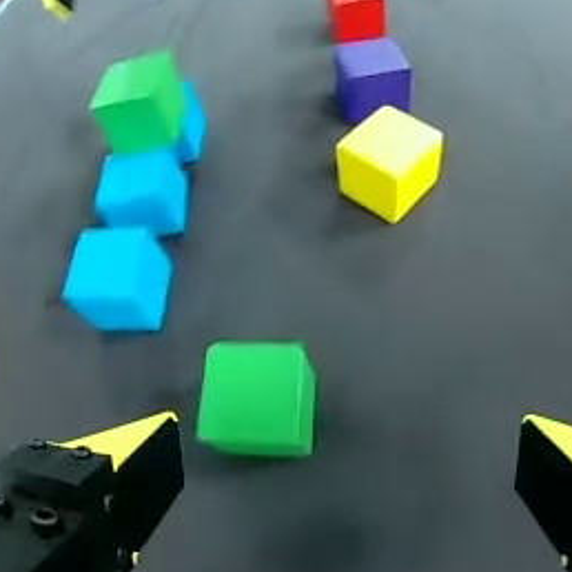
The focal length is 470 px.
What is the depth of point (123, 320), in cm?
16.8
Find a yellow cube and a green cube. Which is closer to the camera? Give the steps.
Yellow cube: pixel (393, 154), depth ≈ 17.8 cm
Green cube: pixel (260, 384), depth ≈ 13.5 cm
Compare the depths: 13.5 < 17.8
Answer: green cube
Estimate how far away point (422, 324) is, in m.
0.17
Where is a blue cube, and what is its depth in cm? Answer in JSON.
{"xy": [120, 269], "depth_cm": 15.9}
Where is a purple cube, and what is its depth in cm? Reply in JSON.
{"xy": [373, 69], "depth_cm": 20.7}
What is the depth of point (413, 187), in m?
0.19
